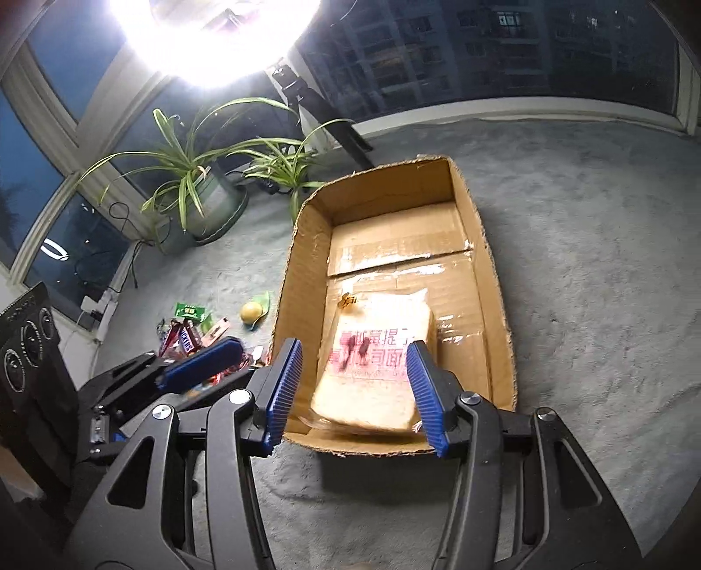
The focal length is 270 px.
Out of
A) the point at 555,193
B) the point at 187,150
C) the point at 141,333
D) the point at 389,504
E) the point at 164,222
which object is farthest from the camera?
the point at 164,222

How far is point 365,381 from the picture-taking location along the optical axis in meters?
0.186

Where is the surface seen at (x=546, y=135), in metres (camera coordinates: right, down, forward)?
(0.299, -0.217, 0.289)

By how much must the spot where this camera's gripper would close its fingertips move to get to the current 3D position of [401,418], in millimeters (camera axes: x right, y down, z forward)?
(33, 58, 32)

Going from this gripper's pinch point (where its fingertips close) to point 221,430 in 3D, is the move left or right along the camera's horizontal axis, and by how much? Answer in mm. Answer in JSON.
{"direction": "left", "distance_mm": 38}

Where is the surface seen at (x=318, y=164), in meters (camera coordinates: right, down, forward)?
(-0.059, -0.203, 0.454)

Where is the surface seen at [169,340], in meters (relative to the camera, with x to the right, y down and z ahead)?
(-0.288, 0.100, 0.347)

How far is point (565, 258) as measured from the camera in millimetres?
202

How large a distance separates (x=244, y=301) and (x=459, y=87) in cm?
49.3

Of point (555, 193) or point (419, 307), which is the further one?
point (555, 193)

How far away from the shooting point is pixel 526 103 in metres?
0.324

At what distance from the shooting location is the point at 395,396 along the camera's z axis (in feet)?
0.562

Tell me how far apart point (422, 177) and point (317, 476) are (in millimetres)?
314

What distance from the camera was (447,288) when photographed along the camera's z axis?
0.786ft

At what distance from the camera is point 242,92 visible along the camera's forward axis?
15.66 inches

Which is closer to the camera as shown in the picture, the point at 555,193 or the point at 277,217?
the point at 555,193

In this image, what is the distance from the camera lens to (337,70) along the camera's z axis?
36.5 centimetres

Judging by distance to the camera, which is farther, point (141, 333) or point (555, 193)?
point (141, 333)

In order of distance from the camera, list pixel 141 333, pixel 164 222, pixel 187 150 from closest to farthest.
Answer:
pixel 187 150, pixel 141 333, pixel 164 222

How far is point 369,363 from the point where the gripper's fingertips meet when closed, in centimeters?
6.8

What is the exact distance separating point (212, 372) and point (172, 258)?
1.706 ft

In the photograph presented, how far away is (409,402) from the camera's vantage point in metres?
0.165

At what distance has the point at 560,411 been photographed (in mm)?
143

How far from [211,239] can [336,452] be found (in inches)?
17.69

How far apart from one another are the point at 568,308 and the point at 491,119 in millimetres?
341

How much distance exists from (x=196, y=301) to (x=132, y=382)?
0.309 metres

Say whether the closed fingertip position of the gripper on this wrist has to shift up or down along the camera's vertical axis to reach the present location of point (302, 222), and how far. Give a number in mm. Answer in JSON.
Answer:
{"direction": "up", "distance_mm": 97}
